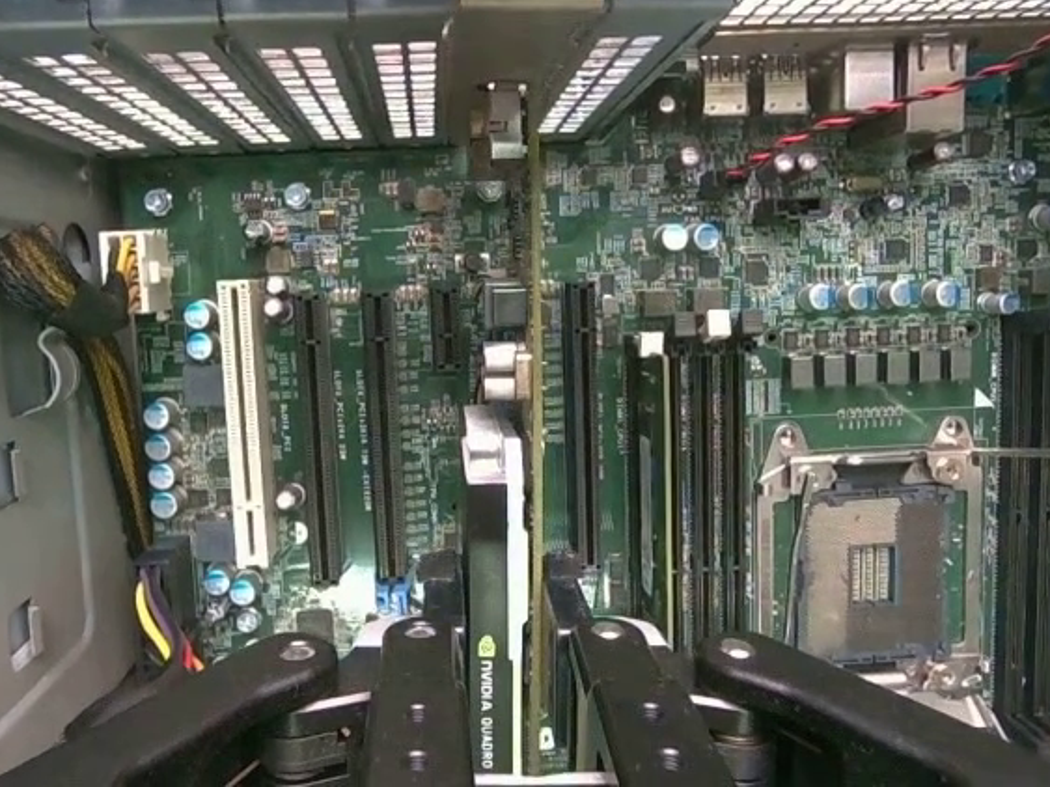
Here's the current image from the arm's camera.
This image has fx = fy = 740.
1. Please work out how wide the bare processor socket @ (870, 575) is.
7.7 cm
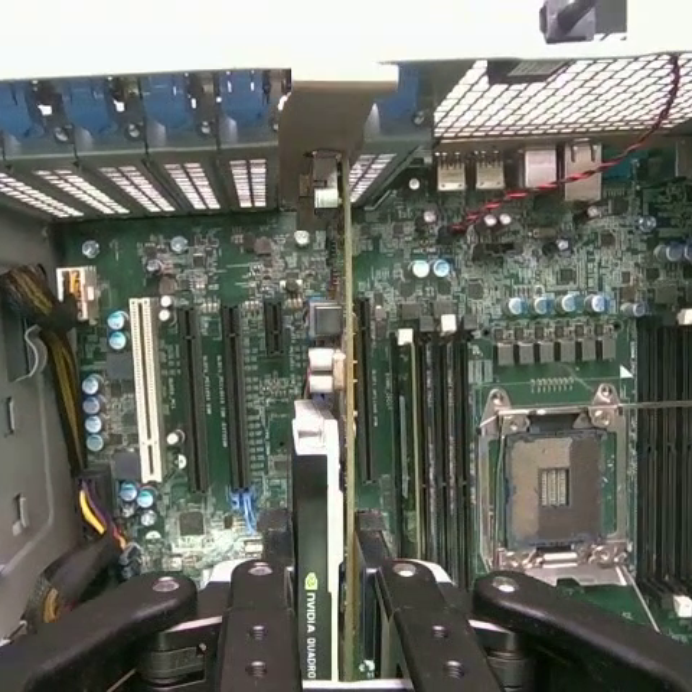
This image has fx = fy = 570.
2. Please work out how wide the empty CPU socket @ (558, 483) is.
4.9 cm
